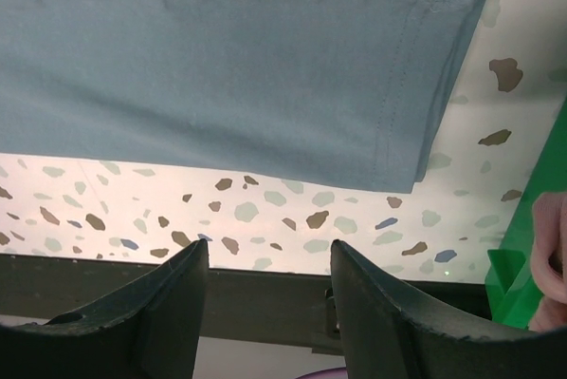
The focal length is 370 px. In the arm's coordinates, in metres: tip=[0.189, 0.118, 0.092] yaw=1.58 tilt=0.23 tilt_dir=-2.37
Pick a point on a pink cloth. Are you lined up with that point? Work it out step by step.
Pink cloth: pixel (554, 253)
Going straight down, the gripper lands at: (293, 135)
Error right in the image ≈ 0.099 m
Error up in the image ≈ 0.016 m, after correcting for the viewing angle (in raw pixels, the point is below the landing spot)
Image right, in the arm's axes = (cos(yaw), sin(yaw)) = (cos(1.58), sin(1.58)) = (-0.009, 1.000)
Image up, in the arm's axes = (-sin(yaw), cos(yaw)) = (-1.000, -0.009)
Move = error right * image right + error up * image up = 0.099 * (-0.009, 1.000) + 0.016 * (-1.000, -0.009) = (-0.017, 0.099) m
New position = tip + move = (0.189, 0.118) + (-0.017, 0.099) = (0.172, 0.217) m
Length of the move = sqrt((-0.017)^2 + 0.099^2) = 0.100 m
Lined up (within 0.02 m)? 0.100 >= 0.02, so no
